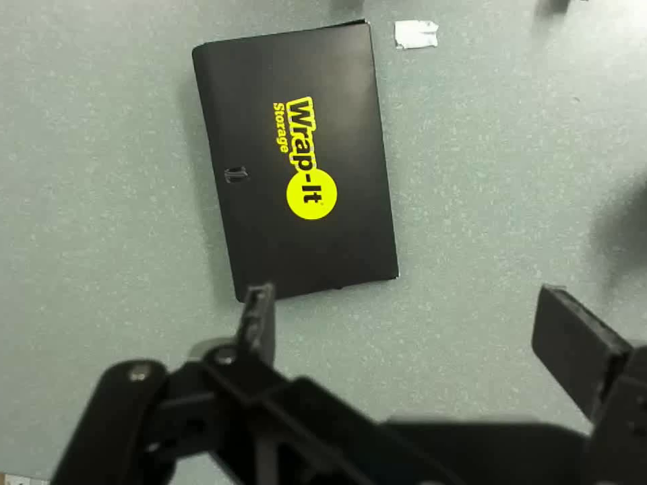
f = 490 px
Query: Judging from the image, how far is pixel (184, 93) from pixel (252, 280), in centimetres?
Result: 21.4
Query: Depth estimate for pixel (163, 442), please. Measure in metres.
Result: 0.109
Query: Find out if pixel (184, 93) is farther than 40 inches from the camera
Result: No.
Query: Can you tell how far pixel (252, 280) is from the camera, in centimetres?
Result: 50.5
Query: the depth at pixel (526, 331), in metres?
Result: 0.528
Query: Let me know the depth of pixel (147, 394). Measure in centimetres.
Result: 10.0
